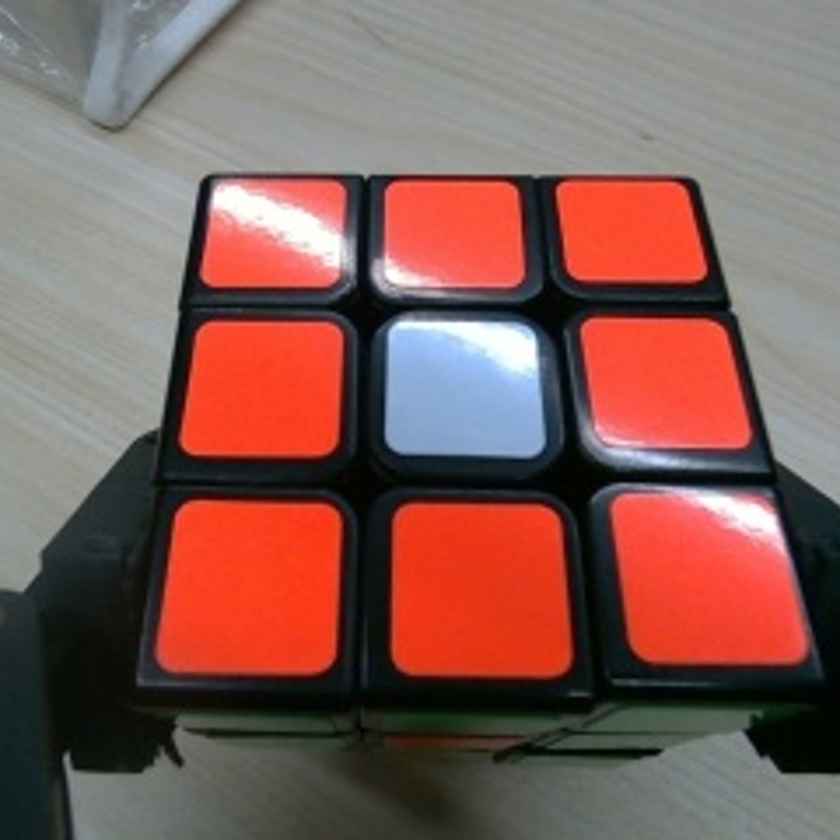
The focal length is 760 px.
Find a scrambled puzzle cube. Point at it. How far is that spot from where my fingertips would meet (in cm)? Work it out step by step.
Where the fingertips would meet: pixel (430, 464), depth: about 11.2 cm
Scrambled puzzle cube: pixel (470, 551), depth: about 6.3 cm
Ahead = object depth - fingertip depth = 6.3 - 11.2 = -4.9 cm
Right of the fingertips: about -0.1 cm
Down from the fingertips: about 0.4 cm
Distance = sqrt(ahead^2 + right^2 + down^2) = sqrt((-4.9)^2 + (-0.1)^2 + 0.4^2) = 4.9 cm
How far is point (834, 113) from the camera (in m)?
0.230
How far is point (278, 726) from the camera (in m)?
0.064
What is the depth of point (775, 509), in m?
0.065
